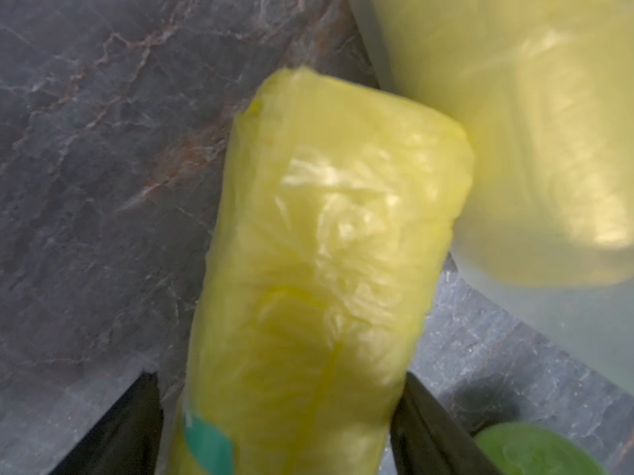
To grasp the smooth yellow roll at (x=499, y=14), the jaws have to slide right.
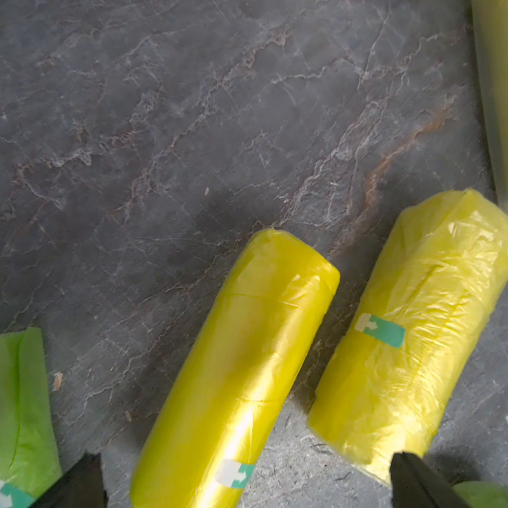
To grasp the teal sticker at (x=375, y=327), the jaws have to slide right.
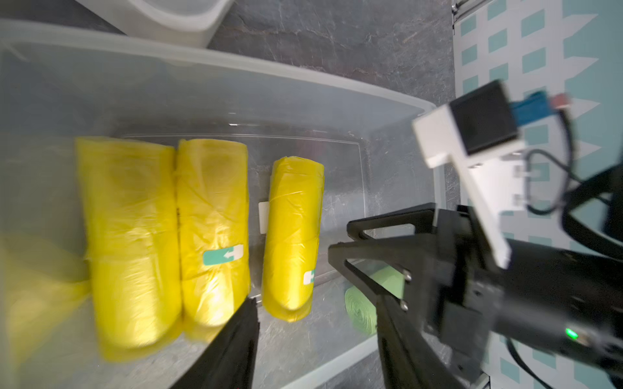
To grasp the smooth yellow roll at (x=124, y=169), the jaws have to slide left.
